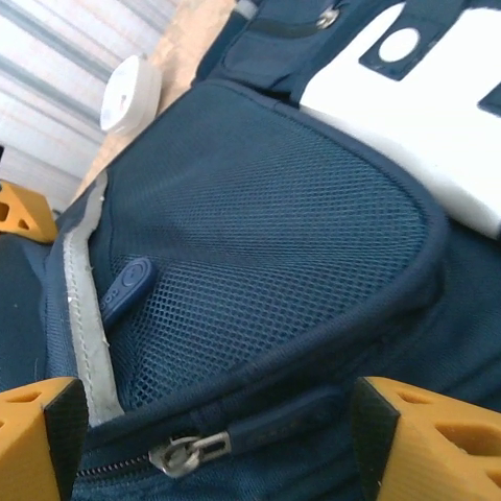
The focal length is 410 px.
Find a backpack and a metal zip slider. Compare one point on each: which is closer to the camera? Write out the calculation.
Backpack: pixel (252, 263), depth: about 12.7 cm
Metal zip slider: pixel (177, 458), depth: about 10.1 cm
Comparison: 10.1 < 12.7
Closer to the camera: metal zip slider
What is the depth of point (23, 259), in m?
0.183
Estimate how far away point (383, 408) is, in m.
0.078
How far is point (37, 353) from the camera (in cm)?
14.4
